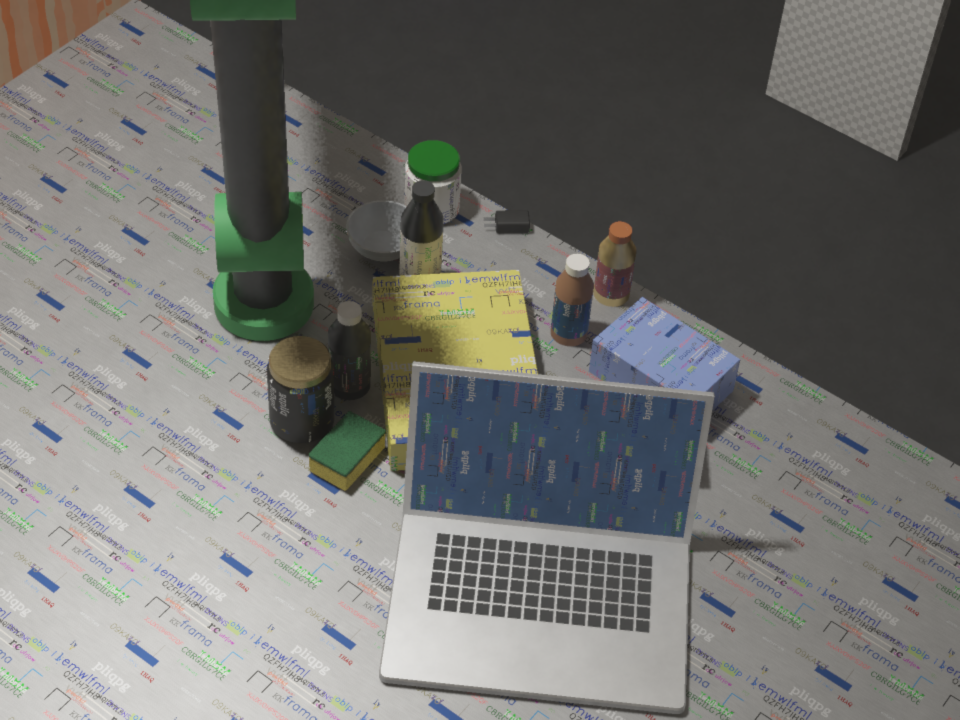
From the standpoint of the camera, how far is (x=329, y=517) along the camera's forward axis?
230.7 centimetres

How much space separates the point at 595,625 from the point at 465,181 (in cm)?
163.4

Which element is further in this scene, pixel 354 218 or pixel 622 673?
pixel 354 218

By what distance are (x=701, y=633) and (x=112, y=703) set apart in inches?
27.14

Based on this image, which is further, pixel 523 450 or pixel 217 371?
pixel 217 371

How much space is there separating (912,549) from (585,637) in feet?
1.440

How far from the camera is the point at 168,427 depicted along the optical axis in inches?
94.03

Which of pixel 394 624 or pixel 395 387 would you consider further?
pixel 395 387

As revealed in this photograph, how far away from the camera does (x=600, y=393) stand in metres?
2.189

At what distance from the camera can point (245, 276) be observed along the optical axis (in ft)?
8.016

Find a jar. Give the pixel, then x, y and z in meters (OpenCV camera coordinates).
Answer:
[438, 171], at (-0.057, -0.260, 2.580)

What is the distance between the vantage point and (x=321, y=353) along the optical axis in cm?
232.2

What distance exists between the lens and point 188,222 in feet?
8.638

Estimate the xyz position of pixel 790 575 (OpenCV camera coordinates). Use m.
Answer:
(0.379, 0.263, 2.284)

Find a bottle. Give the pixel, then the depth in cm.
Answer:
(350,352), 236.3 cm

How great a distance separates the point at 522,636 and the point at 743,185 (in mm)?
1735

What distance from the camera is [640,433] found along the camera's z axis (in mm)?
2214

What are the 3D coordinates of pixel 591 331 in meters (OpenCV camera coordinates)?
(0.151, -0.039, 2.533)

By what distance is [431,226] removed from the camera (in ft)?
8.070
